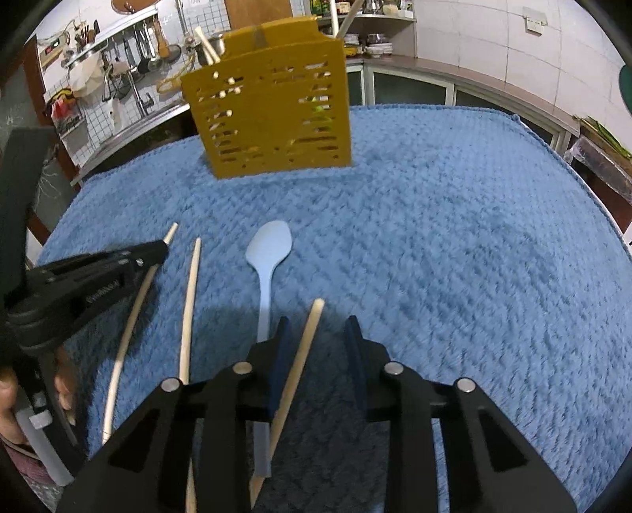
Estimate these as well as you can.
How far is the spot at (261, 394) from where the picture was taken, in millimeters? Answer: 65 mm.
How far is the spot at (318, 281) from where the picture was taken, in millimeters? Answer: 151 mm.
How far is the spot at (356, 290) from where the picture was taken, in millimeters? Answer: 144 mm.
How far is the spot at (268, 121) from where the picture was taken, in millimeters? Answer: 196 mm.
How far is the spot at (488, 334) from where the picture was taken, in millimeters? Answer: 113 mm.
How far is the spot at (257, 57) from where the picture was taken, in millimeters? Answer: 145 mm.
